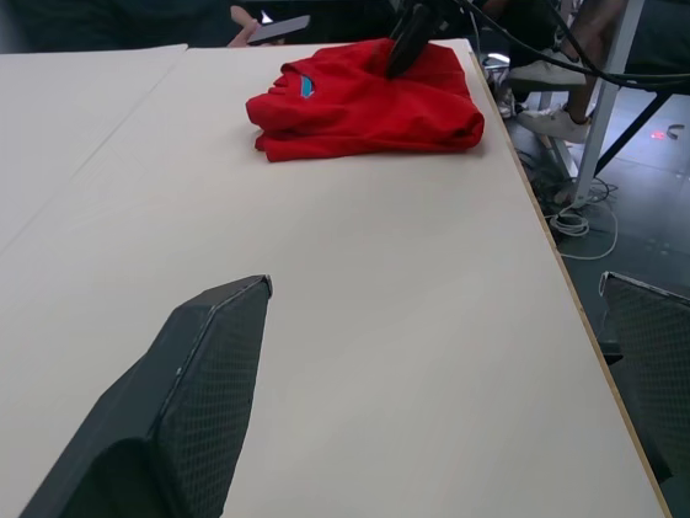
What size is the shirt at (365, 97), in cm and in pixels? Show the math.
Physical span ~ 21.2 cm
Endpoints: (246, 104), (469, 92)
Apparent span = sqrt((469 - 246)**2 + (104 - 92)**2) = 223 px
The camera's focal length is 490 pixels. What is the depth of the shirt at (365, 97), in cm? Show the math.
Depth = focal length * physical span / apparent span = 490 * 21.2 / 223 = 46.6 cm
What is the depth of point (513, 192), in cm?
37.5
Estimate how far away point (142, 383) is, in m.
0.061
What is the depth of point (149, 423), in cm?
5.6
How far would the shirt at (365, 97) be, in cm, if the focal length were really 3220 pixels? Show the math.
Depth = focal length * physical span / apparent span = 3220 * 21.2 / 223 = 306.1 cm
